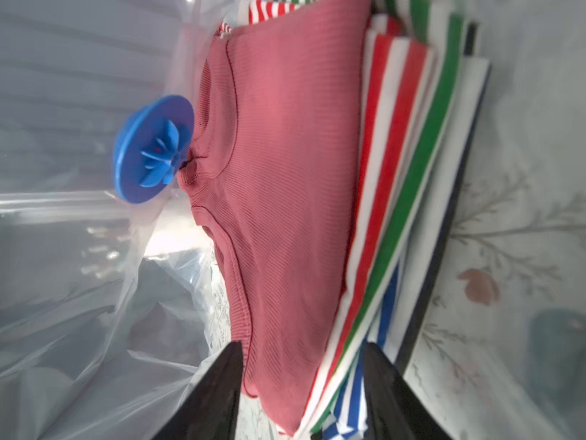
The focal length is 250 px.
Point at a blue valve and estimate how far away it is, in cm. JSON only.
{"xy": [154, 148], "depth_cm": 10.7}
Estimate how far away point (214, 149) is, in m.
0.195
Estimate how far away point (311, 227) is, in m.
0.102
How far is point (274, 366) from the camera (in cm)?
12.4
